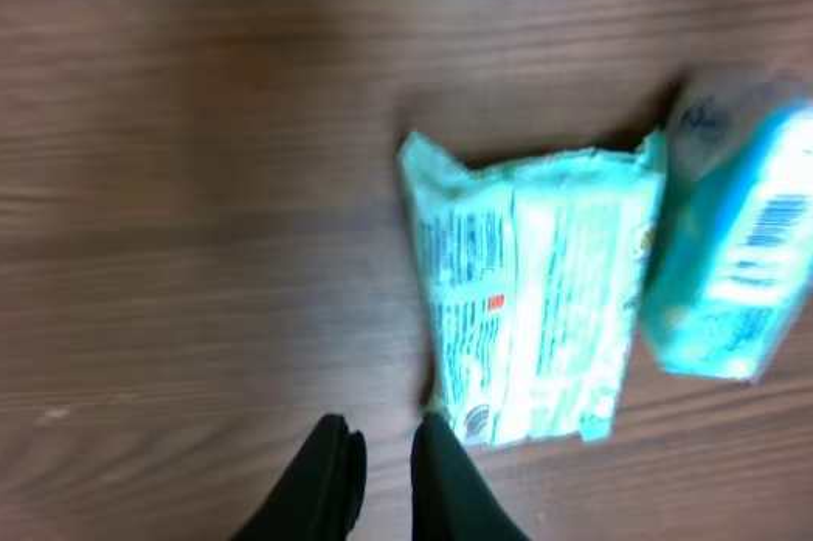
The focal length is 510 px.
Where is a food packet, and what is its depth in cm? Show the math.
Location: (531, 225)
Endpoints: (424, 289), (640, 289)
Size in pixels = 640 - 424 = 216 px
True size ≈ 6.3 cm
Depth = focal length × true size / size in pixels = 510 × 6.3 / 216 = 14.9 cm
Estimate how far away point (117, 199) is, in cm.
16.3
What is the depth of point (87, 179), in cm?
16.0
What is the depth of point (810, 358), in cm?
20.0
